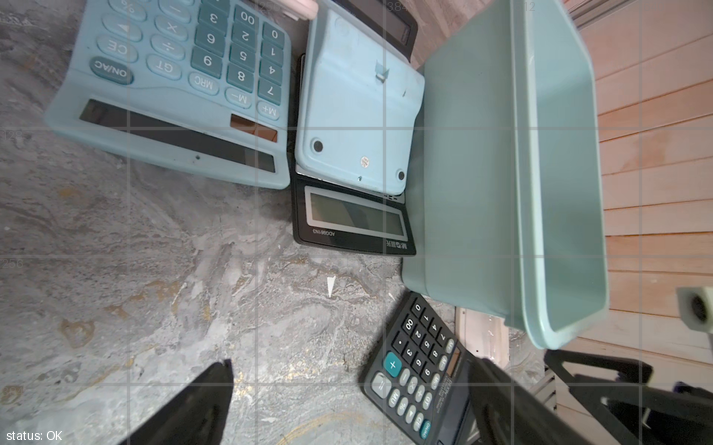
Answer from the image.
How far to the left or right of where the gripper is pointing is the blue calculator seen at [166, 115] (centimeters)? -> It's 11 cm left.
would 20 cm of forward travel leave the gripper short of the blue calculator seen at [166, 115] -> no
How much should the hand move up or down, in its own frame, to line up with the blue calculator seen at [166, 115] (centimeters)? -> Estimate: 8 cm up.
